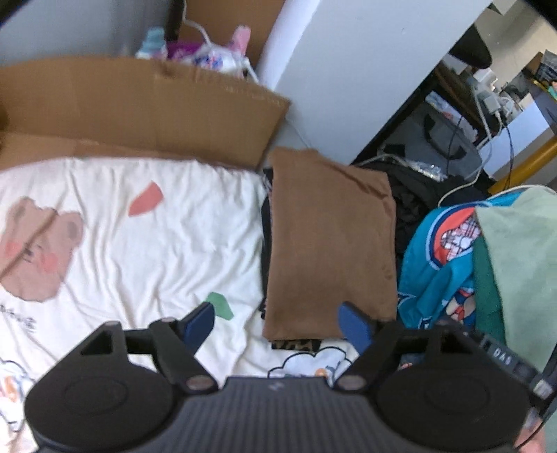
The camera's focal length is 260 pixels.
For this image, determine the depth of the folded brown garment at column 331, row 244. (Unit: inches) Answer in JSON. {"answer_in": 15.9}
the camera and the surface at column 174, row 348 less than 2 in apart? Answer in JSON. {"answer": false}
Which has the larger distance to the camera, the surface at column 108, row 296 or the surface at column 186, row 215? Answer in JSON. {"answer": "surface at column 186, row 215"}
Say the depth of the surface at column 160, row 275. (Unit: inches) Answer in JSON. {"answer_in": 15.2}
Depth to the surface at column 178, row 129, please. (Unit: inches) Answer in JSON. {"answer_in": 17.3}
